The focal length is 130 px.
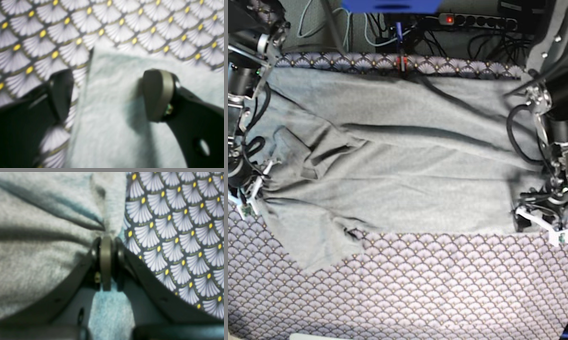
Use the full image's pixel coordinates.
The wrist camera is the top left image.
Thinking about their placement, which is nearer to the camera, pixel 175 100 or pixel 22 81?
pixel 175 100

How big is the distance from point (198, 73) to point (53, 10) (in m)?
0.177

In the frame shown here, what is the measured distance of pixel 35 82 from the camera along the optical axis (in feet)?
0.398

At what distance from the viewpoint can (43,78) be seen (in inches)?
4.84

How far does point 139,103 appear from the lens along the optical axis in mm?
128

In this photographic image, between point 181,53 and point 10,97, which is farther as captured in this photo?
point 181,53

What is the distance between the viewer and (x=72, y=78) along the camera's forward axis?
0.385 feet

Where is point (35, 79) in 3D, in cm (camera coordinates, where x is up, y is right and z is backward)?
(0.4, -7.5, -12.2)

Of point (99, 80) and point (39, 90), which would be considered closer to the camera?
point (39, 90)

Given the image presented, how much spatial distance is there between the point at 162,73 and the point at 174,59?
0.079 m

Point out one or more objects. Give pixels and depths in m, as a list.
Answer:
- tablecloth (27, 35): 0.130 m
- T-shirt (121, 112): 0.125 m

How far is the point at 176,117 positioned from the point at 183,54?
9.7 cm

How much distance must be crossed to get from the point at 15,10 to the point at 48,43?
0.178ft

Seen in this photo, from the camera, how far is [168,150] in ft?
0.397

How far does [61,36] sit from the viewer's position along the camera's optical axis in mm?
134

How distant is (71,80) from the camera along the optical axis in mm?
115

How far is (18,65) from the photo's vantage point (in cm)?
12.3

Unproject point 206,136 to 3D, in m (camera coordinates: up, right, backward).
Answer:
(-0.026, 0.046, -0.062)
